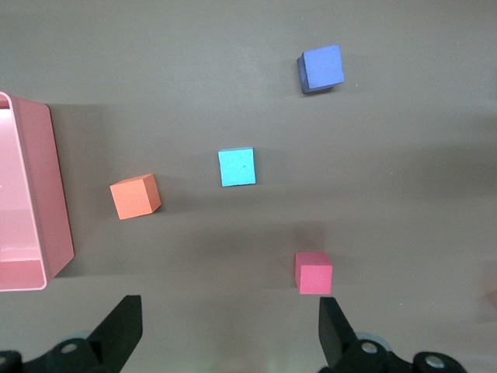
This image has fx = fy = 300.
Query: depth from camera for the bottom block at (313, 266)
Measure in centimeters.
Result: Approximately 55.1 cm
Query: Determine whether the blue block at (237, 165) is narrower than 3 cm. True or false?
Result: False
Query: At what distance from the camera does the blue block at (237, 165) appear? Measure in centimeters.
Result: Approximately 51.0 cm
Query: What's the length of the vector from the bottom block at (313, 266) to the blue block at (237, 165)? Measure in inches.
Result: Approximately 9.1 in
